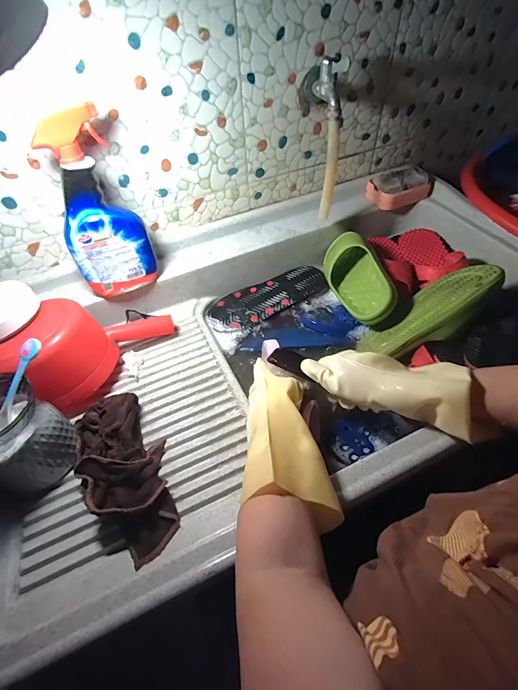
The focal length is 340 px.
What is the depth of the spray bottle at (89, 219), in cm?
52.2
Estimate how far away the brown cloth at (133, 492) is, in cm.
42.5
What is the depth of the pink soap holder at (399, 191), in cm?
73.4
